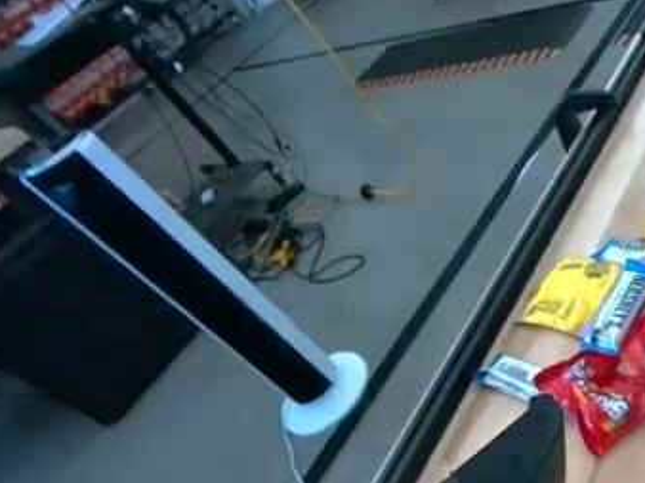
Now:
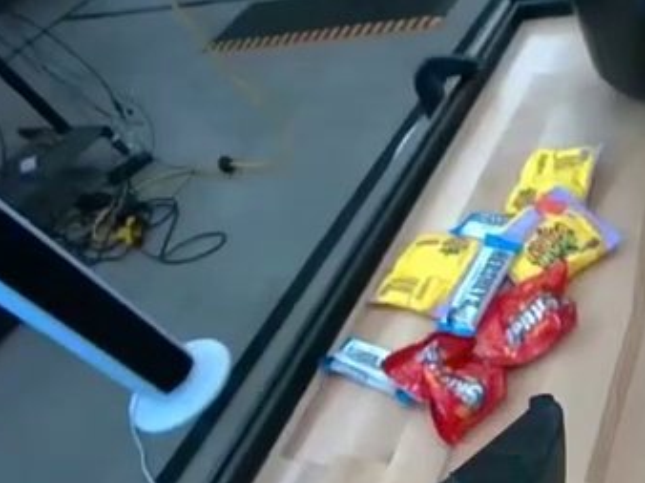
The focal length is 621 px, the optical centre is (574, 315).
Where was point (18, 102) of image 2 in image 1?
[201, 142]
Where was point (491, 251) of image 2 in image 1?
[632, 275]
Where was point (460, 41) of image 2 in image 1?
[580, 70]
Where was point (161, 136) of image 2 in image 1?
[312, 168]
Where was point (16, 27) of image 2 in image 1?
[202, 78]
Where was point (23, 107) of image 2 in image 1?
[206, 147]
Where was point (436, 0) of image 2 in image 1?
[556, 33]
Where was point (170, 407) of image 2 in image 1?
[315, 413]
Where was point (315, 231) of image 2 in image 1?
[444, 253]
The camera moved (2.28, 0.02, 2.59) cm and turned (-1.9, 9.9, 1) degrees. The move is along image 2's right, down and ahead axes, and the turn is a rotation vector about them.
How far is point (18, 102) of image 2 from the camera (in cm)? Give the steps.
Same point in image 1: (201, 142)
Lens distortion: too large to triangulate
Estimated depth: about 300.8 cm
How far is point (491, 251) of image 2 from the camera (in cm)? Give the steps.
Same point in image 1: (632, 275)
Lens distortion: small
Corrected for the turn = (632, 275) rotated by (1.9, -9.9, -1) degrees = (524, 254)
Parallax in x = 524 - 491 = 33 px
Pixels from centre = 524 - 574 = -50 px
Depth = (focal length * move right - pixels from centre * move ahead) / parallax = (621 * 2.28 - (-50) * 2.59) / 33 = (1415.88 - (-129.5)) / 33 = 1545.38 / 33 = 46.8 cm
